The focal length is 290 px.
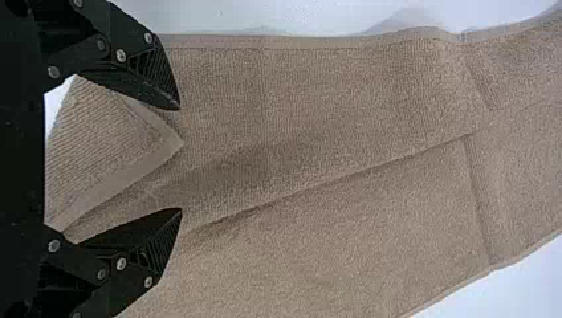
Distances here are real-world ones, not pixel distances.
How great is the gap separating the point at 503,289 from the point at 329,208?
0.230m

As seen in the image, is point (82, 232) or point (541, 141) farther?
point (541, 141)

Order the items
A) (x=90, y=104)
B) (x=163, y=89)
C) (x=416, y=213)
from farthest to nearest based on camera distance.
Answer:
(x=416, y=213) → (x=90, y=104) → (x=163, y=89)

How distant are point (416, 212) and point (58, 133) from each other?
29.1 centimetres

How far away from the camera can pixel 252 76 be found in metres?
0.213

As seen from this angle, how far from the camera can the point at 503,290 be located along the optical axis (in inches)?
12.12

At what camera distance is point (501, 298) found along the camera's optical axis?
309 mm

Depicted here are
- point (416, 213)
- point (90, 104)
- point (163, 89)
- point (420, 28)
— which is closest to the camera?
point (163, 89)

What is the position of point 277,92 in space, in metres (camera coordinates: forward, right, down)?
(0.219, -0.006, -0.050)

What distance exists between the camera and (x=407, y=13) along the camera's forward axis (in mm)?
239

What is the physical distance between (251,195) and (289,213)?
0.125 feet

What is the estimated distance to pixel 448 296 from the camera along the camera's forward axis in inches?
11.40

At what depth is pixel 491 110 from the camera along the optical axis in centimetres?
26.7

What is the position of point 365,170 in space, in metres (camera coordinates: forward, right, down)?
(0.247, 0.068, 0.011)

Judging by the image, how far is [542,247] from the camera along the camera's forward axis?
313 millimetres

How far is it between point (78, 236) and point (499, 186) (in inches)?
14.48

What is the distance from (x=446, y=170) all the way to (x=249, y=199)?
186mm

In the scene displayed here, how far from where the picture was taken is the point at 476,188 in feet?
0.909

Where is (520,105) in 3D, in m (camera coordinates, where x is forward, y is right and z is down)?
(0.275, 0.227, -0.051)

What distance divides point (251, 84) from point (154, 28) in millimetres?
74

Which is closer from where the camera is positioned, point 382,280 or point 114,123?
point 114,123

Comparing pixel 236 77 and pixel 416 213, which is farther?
pixel 416 213

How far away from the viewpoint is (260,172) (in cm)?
22.2
